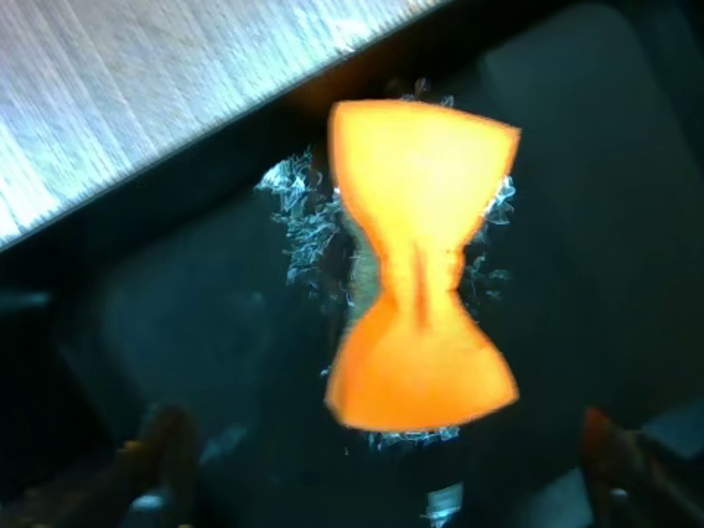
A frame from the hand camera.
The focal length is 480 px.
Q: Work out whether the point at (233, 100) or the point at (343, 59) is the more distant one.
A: The point at (233, 100)
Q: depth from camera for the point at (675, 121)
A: Roughly 16.4 cm
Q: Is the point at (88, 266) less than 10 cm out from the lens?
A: No
